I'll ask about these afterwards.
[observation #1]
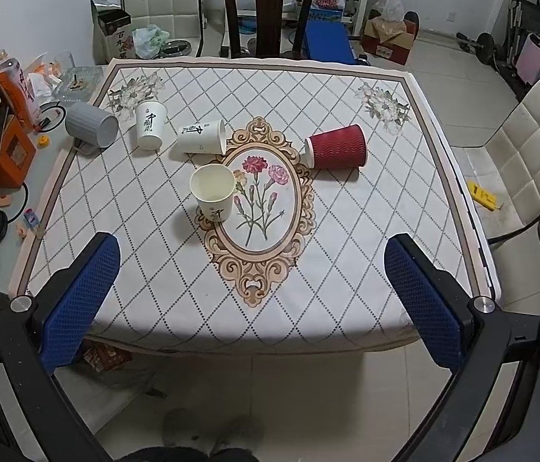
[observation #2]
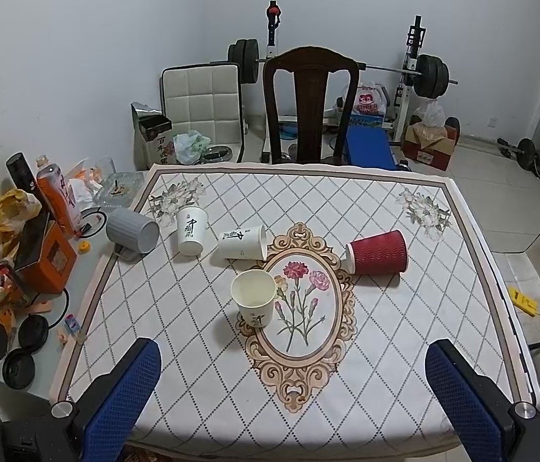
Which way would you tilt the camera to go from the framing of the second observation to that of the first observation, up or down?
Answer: down
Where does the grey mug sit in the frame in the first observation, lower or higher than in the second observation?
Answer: higher
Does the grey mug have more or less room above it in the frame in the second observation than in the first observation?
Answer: more
